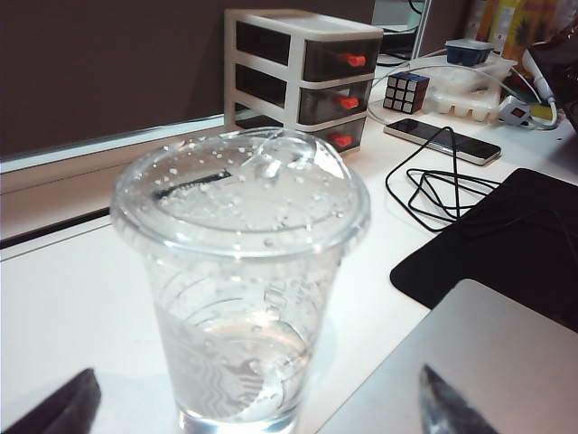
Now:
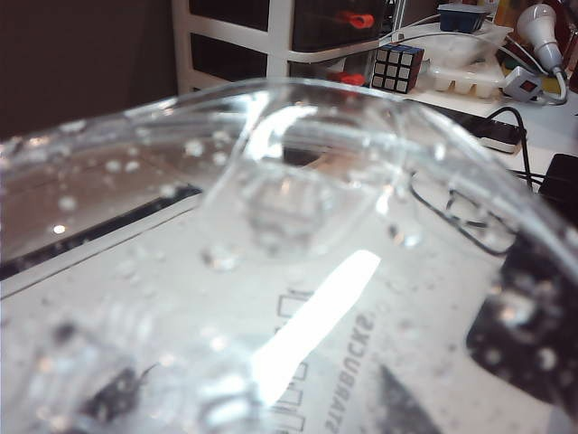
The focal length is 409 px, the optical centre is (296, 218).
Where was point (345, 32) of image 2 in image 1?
[344, 68]
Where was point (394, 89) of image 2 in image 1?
[401, 109]
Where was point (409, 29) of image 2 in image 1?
[421, 60]
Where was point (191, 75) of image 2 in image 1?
[234, 93]
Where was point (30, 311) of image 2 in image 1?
[123, 232]
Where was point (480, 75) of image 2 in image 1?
[478, 102]
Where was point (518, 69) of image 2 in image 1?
[510, 98]
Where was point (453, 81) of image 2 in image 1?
[453, 106]
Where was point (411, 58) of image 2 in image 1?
[415, 85]
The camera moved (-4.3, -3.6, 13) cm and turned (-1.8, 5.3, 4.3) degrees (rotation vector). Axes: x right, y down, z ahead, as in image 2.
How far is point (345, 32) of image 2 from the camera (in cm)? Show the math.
Same point in image 1: (344, 68)
Lens distortion: small
Without the rotation = (344, 68) rotated by (1.8, -5.3, -4.3) degrees = (294, 52)
Disparity in x = 294 - 345 = -51 px
Pixels from centre = 294 - 296 = -2 px
Depth = (focal length * move right - pixels from centre * move ahead) / disparity = (409 * (-4.3) - (-2) * 13) / (-51) = (-1758.7 - (-26)) / (-51) = -1732.7 / (-51) = 34.0 cm
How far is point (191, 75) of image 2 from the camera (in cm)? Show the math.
Same point in image 1: (234, 93)
Lens distortion: small
Without the rotation = (234, 93) rotated by (1.8, -5.3, -4.3) degrees = (184, 83)
Disparity in y = 83 - 75 = 8 px, too small to triangulate
Estimated depth ≈ 39.6 cm
